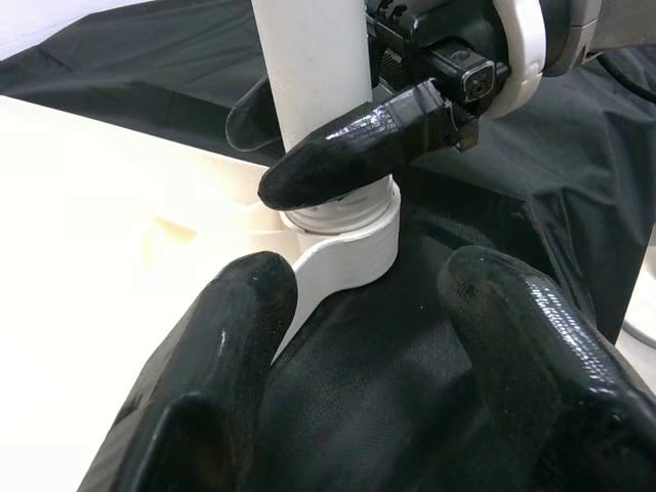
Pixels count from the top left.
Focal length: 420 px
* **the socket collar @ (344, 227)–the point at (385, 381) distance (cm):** 5.8
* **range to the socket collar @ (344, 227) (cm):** 16.0
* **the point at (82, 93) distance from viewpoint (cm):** 34.1
